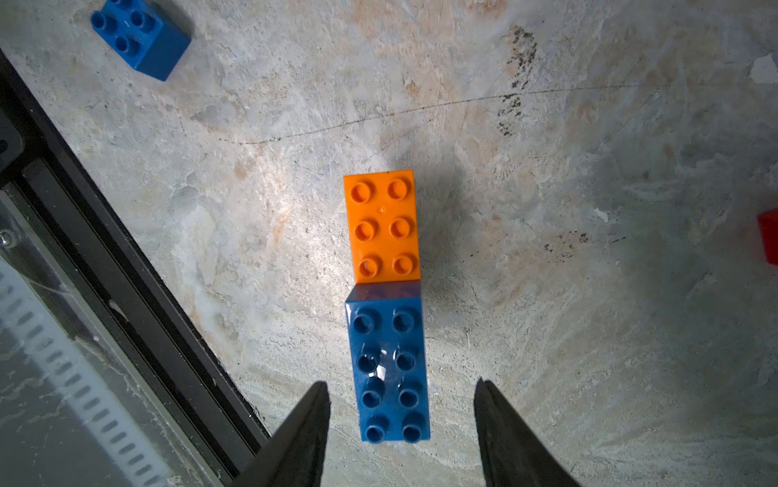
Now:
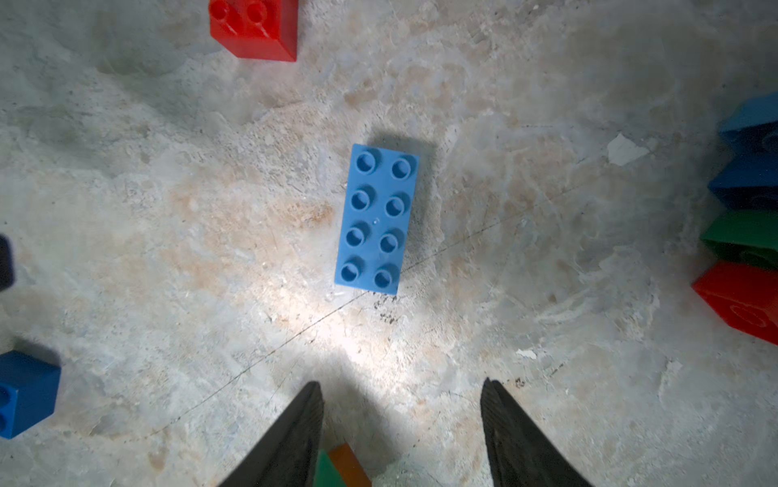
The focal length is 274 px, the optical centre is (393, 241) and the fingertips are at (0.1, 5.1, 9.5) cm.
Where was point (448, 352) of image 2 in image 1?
[539, 184]
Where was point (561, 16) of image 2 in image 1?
out of view
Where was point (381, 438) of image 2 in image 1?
[447, 236]
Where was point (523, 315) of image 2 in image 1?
[615, 179]
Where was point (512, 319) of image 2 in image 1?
[605, 179]
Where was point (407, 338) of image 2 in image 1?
[512, 155]
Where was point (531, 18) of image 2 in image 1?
out of view
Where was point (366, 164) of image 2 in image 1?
out of view
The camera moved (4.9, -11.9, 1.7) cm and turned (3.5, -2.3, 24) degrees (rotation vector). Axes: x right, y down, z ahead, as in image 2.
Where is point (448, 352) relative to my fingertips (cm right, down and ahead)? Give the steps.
Same point in image 1: (539, 184)
Lens distortion: small
With the camera's turn undone = (539, 184) rotated by (-3.5, 2.3, -24) degrees = (518, 143)
Shift in y = 143 − 352 = -209 px
Pixels from centre = 143 − 241 = -98 px
Depth = (focal length × move down − pixels from centre × move ahead) / shift = (274 × (-11.9) − (-98) × 1.7) / (-209) = (-3260.6 − (-166.6)) / (-209) = -3094 / (-209) = 14.8 cm
Right of the camera ≈ 2.9 cm
Down from the camera ≈ 5.6 cm
From the fingertips = (right, down, depth) − fingertips = (2.9, 5.6, 14.8) − (0.1, 5.1, 9.5) = (2.8, 0.5, 5.3) cm
Between the fingers? no
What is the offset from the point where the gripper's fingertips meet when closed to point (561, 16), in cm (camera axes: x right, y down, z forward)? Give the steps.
Same point in image 1: out of view, so can't triangulate
Depth ≈ 13.3 cm
Right of the camera ≈ 8.1 cm
Down from the camera ≈ -10.2 cm
From the fingertips = (right, down, depth) − fingertips = (8.1, -10.2, 13.3) − (0.1, 5.1, 9.5) = (8.0, -15.3, 3.8) cm
Between the fingers? no
